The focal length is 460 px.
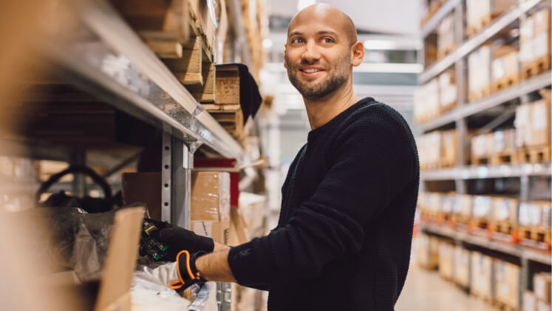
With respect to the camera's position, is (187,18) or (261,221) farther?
(261,221)

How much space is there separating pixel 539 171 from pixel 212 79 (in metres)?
4.12

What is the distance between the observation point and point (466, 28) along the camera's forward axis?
23.2 ft

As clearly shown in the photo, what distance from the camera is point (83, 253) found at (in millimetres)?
1294

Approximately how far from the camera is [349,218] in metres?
1.39

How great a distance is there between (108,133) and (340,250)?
88.2 inches

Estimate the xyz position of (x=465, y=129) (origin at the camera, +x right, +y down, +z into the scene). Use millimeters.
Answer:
(2912, -391, 6996)

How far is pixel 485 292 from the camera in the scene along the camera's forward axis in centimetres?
577

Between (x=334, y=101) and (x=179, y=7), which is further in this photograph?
(x=334, y=101)

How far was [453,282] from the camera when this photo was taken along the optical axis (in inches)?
278

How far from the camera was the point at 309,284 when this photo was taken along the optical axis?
1630mm

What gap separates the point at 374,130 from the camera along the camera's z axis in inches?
59.8

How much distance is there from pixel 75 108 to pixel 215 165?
0.83m

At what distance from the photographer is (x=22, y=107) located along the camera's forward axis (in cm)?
208

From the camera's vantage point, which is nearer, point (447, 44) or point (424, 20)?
point (447, 44)

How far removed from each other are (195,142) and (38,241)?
725 mm

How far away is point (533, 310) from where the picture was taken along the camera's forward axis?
15.3 feet

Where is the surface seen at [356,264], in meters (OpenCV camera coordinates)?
(0.28, 0.38, 1.58)

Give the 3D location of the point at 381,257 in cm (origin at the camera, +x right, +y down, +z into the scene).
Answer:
(37, 36, 160)

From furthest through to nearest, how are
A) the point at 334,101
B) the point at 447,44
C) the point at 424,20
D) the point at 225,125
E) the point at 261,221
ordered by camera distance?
the point at 424,20, the point at 447,44, the point at 261,221, the point at 225,125, the point at 334,101

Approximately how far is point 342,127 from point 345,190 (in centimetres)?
32

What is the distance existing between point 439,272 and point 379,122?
7201mm

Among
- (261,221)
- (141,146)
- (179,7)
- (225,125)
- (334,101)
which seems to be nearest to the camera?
(179,7)
